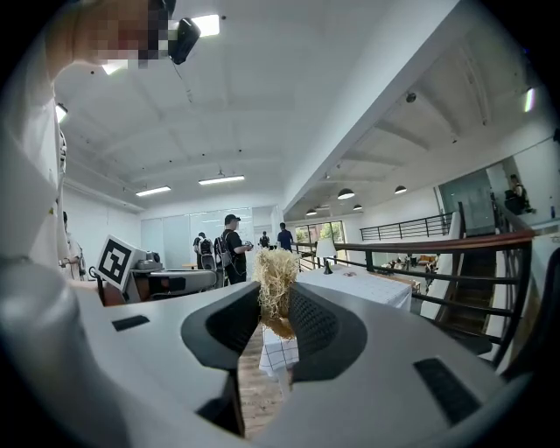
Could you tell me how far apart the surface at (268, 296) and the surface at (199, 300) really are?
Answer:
0.05 metres
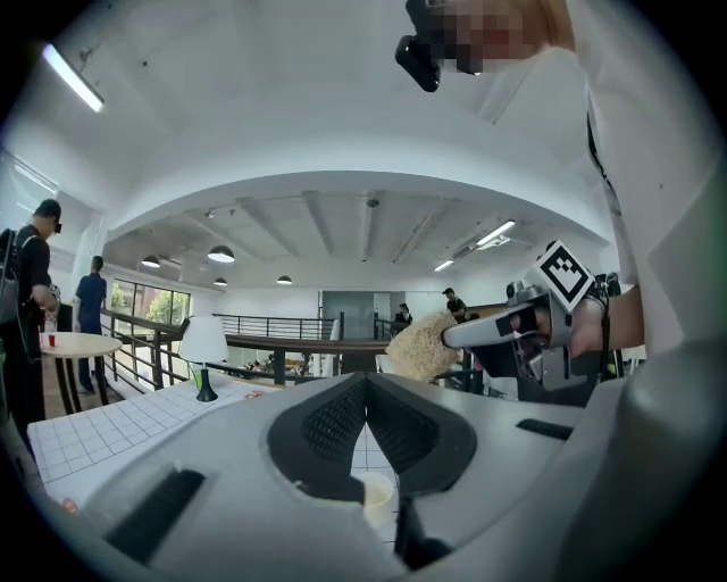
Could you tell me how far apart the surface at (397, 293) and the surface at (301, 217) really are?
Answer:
4.23 metres
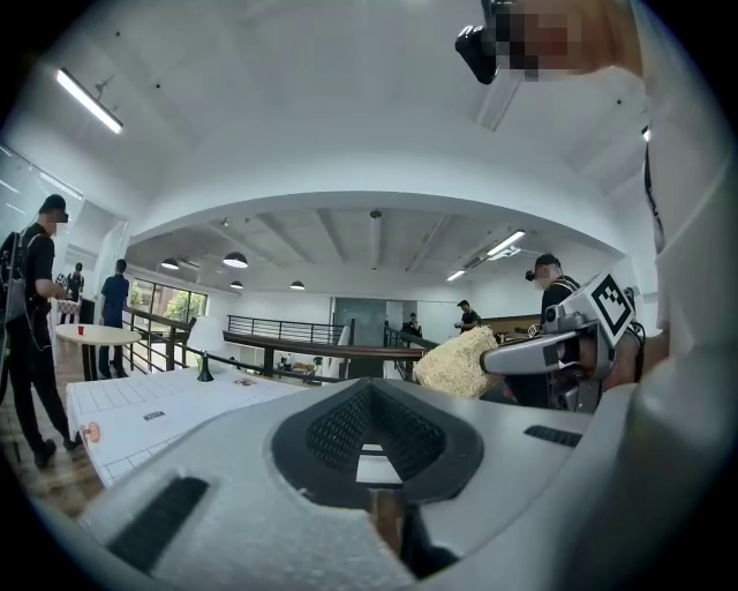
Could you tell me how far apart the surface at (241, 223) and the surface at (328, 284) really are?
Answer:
3.55 metres
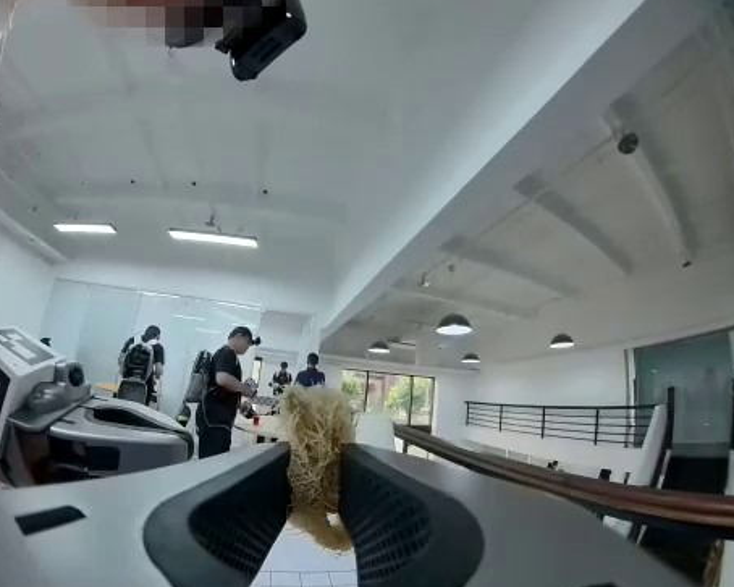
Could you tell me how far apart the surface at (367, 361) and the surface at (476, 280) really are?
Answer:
3.31 metres
